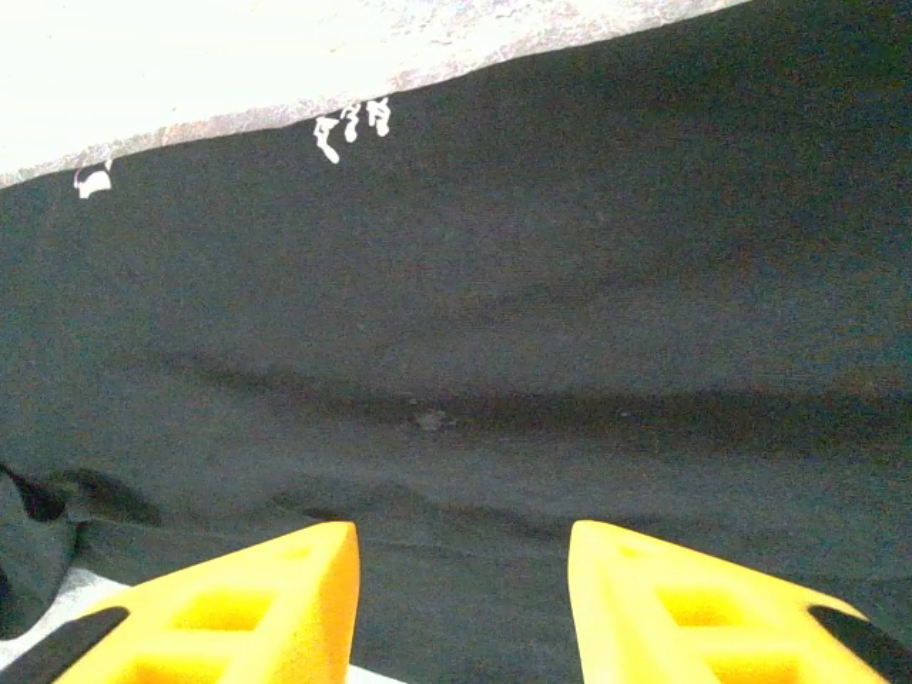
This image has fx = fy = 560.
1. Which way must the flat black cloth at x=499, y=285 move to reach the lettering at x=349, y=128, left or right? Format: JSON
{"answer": "left"}
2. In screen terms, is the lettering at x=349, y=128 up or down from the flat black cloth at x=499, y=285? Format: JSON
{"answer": "up"}
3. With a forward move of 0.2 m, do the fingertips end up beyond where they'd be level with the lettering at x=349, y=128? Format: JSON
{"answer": true}
